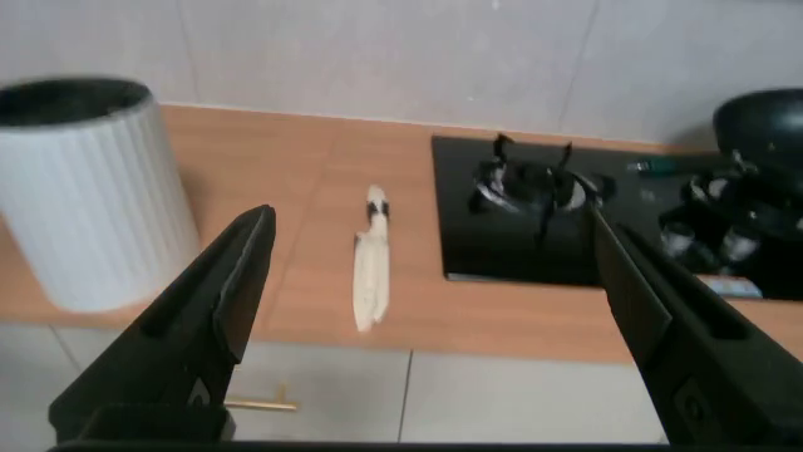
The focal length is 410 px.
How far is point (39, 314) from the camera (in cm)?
41.6
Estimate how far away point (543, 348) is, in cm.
44.8
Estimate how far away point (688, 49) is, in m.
0.824
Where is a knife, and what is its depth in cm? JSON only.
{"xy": [372, 255], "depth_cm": 51.4}
